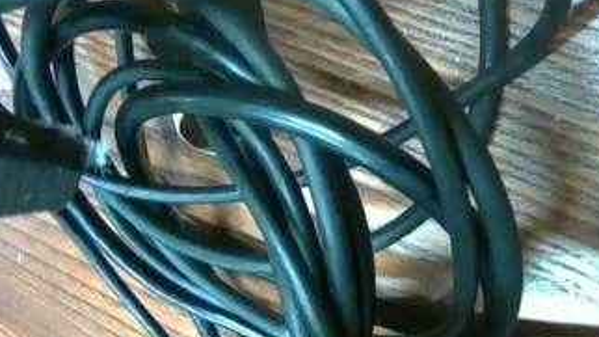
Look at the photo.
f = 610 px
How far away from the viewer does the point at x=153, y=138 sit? About 16.5 cm.
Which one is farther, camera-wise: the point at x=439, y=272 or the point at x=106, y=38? The point at x=106, y=38 is the farther one.
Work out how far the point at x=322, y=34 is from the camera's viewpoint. About 12.6 cm.
